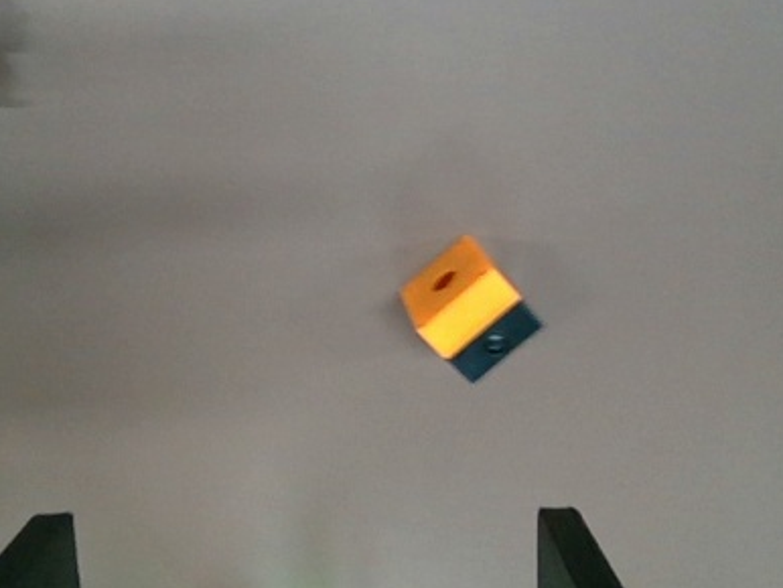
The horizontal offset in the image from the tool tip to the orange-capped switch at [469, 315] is 9.4 cm to the right.
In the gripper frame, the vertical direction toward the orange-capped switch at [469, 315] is down.
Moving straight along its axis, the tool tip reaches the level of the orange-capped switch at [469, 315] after 40.5 cm.
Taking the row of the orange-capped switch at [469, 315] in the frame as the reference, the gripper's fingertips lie below it.
